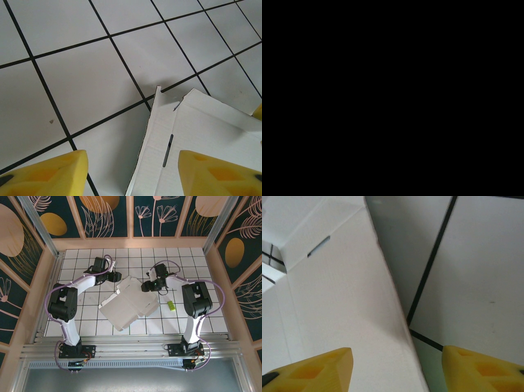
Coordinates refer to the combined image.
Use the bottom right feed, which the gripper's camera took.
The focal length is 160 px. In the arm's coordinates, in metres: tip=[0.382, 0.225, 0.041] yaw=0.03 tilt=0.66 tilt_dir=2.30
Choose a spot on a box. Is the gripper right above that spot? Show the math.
Box: at (335, 298)
Where the gripper would land: (413, 342)
Error right in the picture ≈ -0.077 m
Error up in the picture ≈ 0.034 m
Picture right, in the arm's axes = (cos(yaw), sin(yaw)) = (cos(0.03), sin(0.03)) = (1.000, 0.030)
Picture up, in the arm's axes = (-sin(yaw), cos(yaw)) = (-0.030, 1.000)
Move = error right × picture right + error up × picture up = -0.077 × (1.000, 0.030) + 0.034 × (-0.030, 1.000) = (-0.078, 0.032) m
New position = tip + move = (0.382, 0.225) + (-0.078, 0.032) = (0.304, 0.257) m
Length of the move = √((-0.078)² + 0.032²) = 0.084 m
Lined up (within 0.02 m)? 0.084 ≥ 0.02, so no
